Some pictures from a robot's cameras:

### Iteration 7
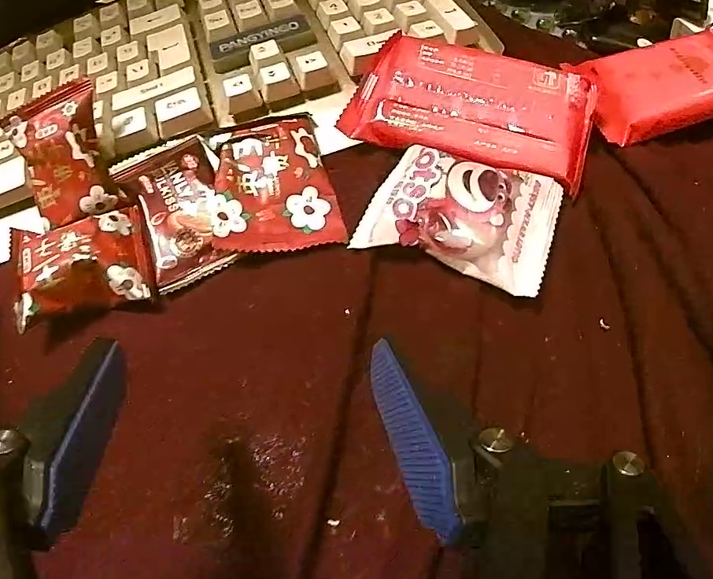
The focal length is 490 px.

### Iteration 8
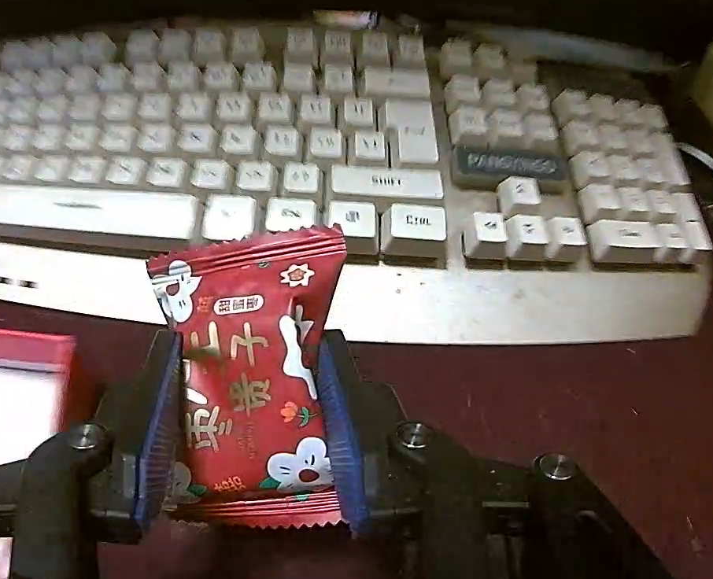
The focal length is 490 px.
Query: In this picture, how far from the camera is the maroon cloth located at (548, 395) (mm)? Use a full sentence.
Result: The camera is separated from the maroon cloth located at (548, 395) by 177 millimetres.
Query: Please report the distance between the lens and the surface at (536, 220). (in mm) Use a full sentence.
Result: The scene depth at the surface at (536, 220) is 192 millimetres.
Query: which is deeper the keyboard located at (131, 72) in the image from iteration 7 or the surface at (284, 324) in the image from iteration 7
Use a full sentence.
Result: Comparing the keyboard located at (131, 72) in the image from iteration 7 with the surface at (284, 324) in the image from iteration 7, the object at greater depth is the keyboard located at (131, 72) in the image from iteration 7.
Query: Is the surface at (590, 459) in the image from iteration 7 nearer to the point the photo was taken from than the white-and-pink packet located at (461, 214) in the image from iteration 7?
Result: yes
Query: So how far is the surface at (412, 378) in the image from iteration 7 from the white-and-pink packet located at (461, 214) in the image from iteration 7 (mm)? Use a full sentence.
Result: The distance separating the surface at (412, 378) in the image from iteration 7 and the white-and-pink packet located at (461, 214) in the image from iteration 7 is roughly 77 millimetres.
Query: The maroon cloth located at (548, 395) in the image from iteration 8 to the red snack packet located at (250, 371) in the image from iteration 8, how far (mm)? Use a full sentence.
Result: The estimated distance from the red snack packet located at (250, 371) in the image from iteration 8 to the maroon cloth located at (548, 395) in the image from iteration 8 is 123 millimetres.
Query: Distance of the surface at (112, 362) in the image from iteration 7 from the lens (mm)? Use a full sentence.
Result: The surface at (112, 362) in the image from iteration 7 appears at a camera distance of 101 millimetres.
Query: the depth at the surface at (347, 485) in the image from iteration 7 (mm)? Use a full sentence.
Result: The surface at (347, 485) in the image from iteration 7 is at a depth of 144 millimetres.
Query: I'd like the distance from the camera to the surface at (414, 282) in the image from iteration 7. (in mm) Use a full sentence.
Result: From the lens, the surface at (414, 282) in the image from iteration 7 is about 177 millimetres away.
